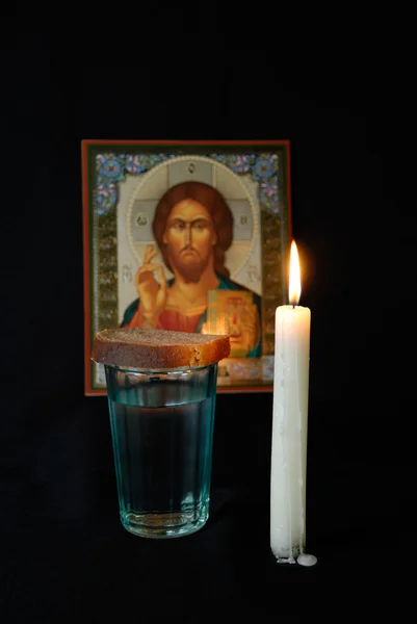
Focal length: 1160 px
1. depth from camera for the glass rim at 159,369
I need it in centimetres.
around 69.5 centimetres
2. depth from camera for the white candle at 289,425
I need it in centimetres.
around 66.7 centimetres
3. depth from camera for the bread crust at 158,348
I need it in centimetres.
around 69.0 centimetres
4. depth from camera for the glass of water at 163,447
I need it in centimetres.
around 71.5 centimetres
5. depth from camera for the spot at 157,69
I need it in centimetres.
around 99.9 centimetres
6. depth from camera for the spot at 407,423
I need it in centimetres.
around 99.4 centimetres
